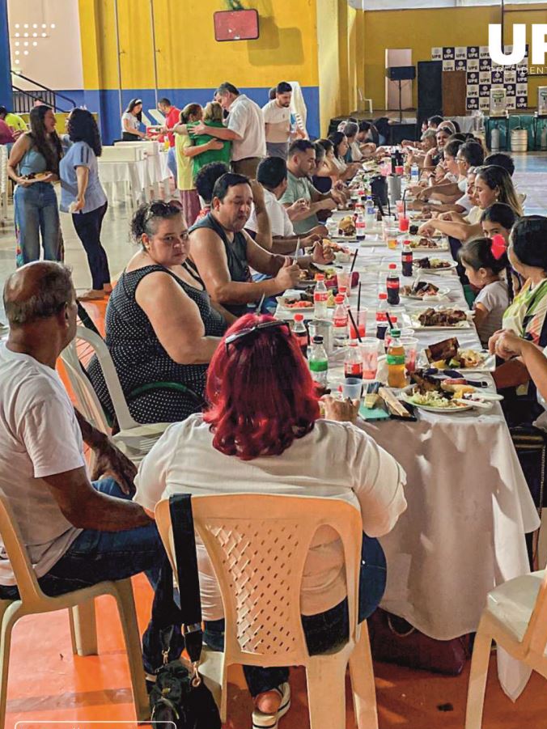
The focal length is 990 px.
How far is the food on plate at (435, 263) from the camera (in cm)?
465.2
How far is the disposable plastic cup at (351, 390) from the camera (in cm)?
261.3
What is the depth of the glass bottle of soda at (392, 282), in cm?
383.0
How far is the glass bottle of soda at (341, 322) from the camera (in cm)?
347.1
